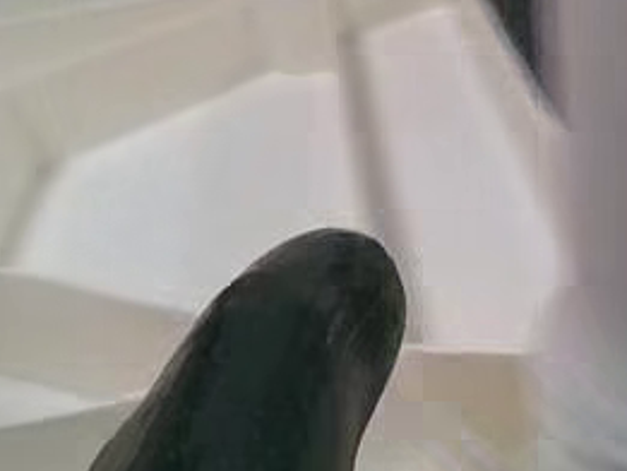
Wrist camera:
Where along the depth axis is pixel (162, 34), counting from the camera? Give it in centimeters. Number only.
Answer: 33.7
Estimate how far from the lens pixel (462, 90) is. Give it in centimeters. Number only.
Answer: 29.0
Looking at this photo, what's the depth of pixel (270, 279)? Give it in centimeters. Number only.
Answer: 8.8
